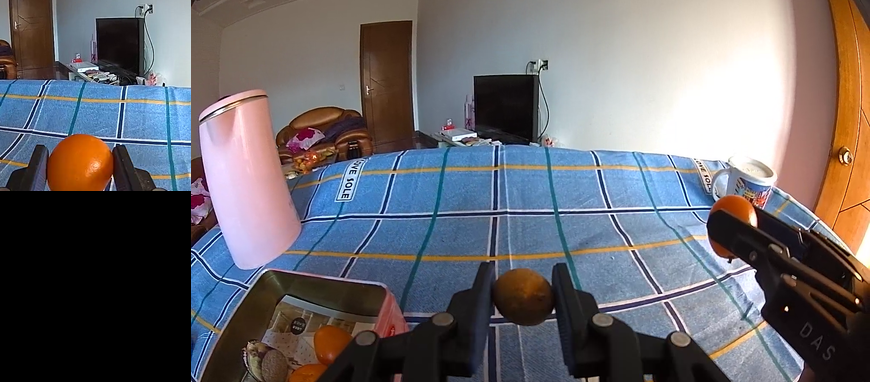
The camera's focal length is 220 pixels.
(1) Please estimate how far the spot at <178, 44> lies from the spot at <6, 162>.
Options: 2.5 meters | 1.4 meters
Solution: 1.4 meters
(2) Depth of the spot at <178, 44> from the viewer?
Options: 0.9 meters | 1.4 meters
Solution: 1.4 meters
(3) Quick one: depth of the spot at <125, 23>?
Options: 1.7 meters | 6.2 meters | 12.1 meters | 3.2 meters
Solution: 1.7 meters
(4) What distance separates the spot at <6, 162> from the camera?
Options: 0.3 meters | 0.2 meters
Solution: 0.3 meters
(5) camera to the spot at <44, 51> distance pls
Options: 4.4 meters | 9.0 meters | 2.2 meters | 18.1 meters
Solution: 4.4 meters
(6) Quick check: how far is the spot at <125, 23> from the spot at <153, 56>?
Options: 0.7 meters | 0.3 meters
Solution: 0.3 meters
